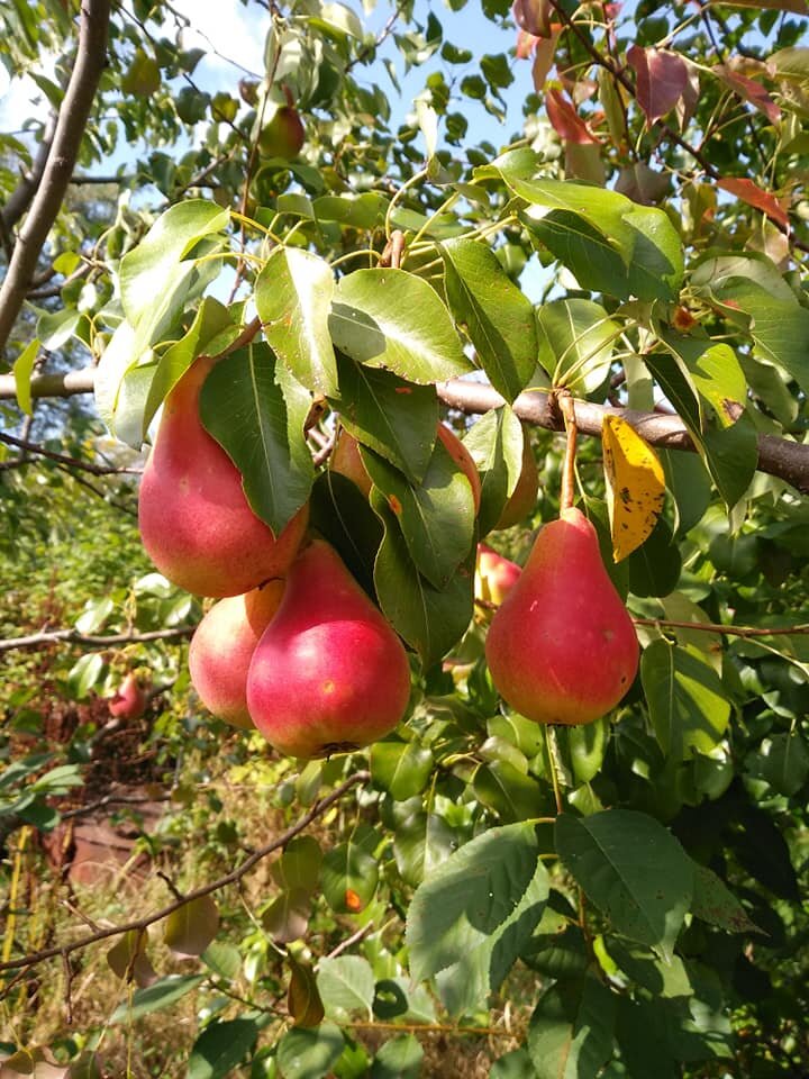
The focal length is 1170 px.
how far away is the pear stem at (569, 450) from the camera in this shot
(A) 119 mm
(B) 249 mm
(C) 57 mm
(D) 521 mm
D
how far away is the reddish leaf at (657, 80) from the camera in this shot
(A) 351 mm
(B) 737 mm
B
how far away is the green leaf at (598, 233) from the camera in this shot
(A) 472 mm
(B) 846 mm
A
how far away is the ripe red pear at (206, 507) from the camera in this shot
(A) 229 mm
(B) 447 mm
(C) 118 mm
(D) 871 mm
B
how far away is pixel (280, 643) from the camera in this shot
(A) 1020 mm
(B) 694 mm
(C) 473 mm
C
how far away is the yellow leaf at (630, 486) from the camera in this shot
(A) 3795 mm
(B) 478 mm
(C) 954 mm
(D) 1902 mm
B
